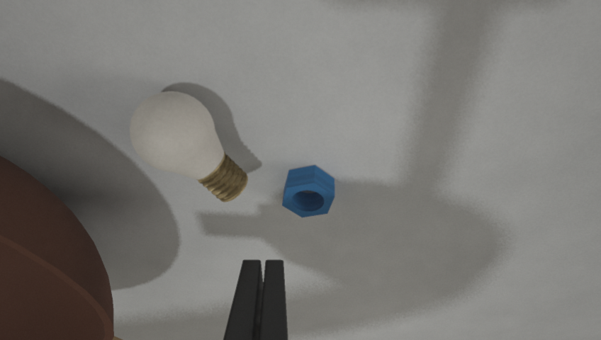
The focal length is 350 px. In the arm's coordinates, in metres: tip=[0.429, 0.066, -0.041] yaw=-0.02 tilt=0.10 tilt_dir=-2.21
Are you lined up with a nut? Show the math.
Nut: at (307, 200)
Where the gripper would land: (275, 204)
Error right in the image ≈ 0.012 m
Error up in the image ≈ 0.007 m
Image right, in the arm's axes = (cos(yaw), sin(yaw)) = (cos(-0.02), sin(-0.02)) = (1.000, -0.020)
Image up, in the arm's axes = (-sin(yaw), cos(yaw)) = (0.020, 1.000)
Move = error right × image right + error up × image up = 0.012 × (1.000, -0.020) + 0.007 × (0.020, 1.000) = (0.012, 0.007) m
Goal = tip + move = (0.429, 0.066) + (0.012, 0.007) = (0.441, 0.073) m
Distance to move = √(0.012² + 0.007²) = 0.014 m
Lined up (within 0.02 m)? 0.014 < 0.02, so yes
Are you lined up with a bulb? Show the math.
Bulb: at (185, 143)
Where the gripper would land: (275, 204)
Error right in the image ≈ -0.019 m
Error up in the image ≈ 0.046 m
Image right, in the arm's axes = (cos(yaw), sin(yaw)) = (cos(-0.02), sin(-0.02)) = (1.000, -0.020)
Image up, in the arm's axes = (-sin(yaw), cos(yaw)) = (0.020, 1.000)
Move = error right × image right + error up × image up = -0.019 × (1.000, -0.020) + 0.046 × (0.020, 1.000) = (-0.018, 0.046) m
Goal = tip + move = (0.429, 0.066) + (-0.018, 0.046) = (0.411, 0.112) m
Distance to move = √((-0.018)² + 0.046²) = 0.049 m
Lined up (within 0.02 m)? 0.049 ≥ 0.02, so no
